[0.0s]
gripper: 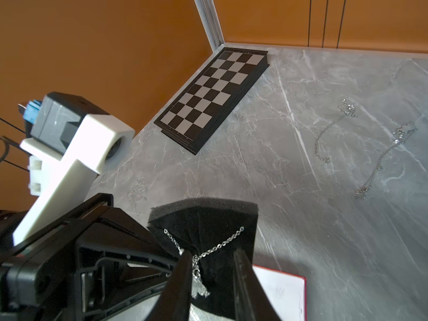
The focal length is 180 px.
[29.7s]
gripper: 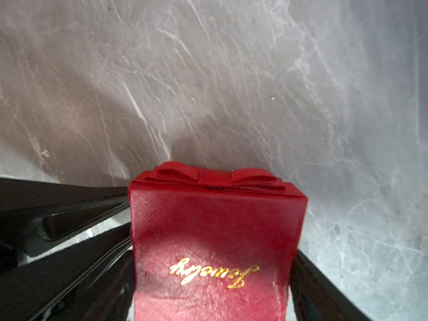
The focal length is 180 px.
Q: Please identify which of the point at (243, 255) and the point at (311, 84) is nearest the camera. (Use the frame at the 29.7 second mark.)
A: The point at (243, 255).
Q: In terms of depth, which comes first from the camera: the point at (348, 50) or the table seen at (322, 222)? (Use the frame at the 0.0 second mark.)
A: The table seen at (322, 222) is in front.
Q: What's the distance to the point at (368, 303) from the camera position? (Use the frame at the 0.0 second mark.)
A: Looks like 8.5 inches.
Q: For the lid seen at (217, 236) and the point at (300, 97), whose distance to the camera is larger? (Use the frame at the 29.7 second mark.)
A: Farther: the point at (300, 97)
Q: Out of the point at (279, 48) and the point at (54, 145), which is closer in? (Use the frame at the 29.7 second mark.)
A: The point at (279, 48), I think.
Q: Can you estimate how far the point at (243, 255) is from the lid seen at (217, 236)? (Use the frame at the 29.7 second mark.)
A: Around 0.6 inches.
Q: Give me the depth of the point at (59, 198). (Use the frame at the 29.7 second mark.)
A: That's 3.8 inches.
